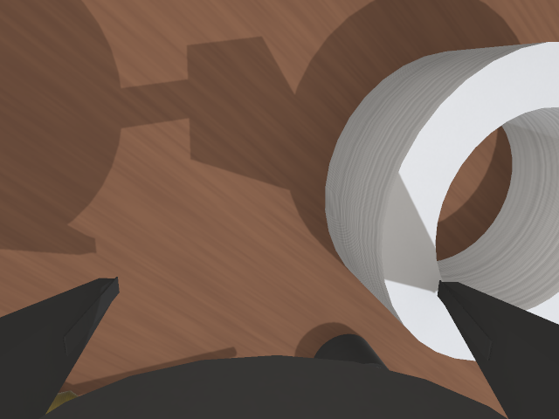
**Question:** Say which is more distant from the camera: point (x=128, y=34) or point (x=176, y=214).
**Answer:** point (x=176, y=214)

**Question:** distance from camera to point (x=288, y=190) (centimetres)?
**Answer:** about 16.6cm

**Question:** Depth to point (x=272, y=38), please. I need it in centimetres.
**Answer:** about 14.7cm

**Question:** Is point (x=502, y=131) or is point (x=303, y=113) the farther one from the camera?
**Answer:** point (x=502, y=131)

